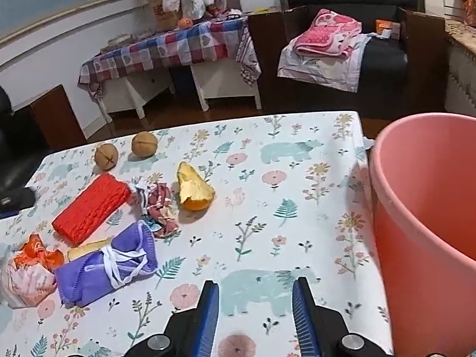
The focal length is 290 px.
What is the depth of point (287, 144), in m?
0.317
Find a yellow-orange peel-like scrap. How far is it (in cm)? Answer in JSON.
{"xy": [194, 188], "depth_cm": 27.7}
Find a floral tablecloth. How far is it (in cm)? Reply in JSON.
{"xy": [277, 205], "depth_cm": 25.1}
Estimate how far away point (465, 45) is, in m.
0.707
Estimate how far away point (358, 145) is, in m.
0.294
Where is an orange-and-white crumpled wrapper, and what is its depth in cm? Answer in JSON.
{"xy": [29, 272], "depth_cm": 19.2}
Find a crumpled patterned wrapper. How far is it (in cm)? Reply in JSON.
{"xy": [159, 205], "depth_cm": 25.5}
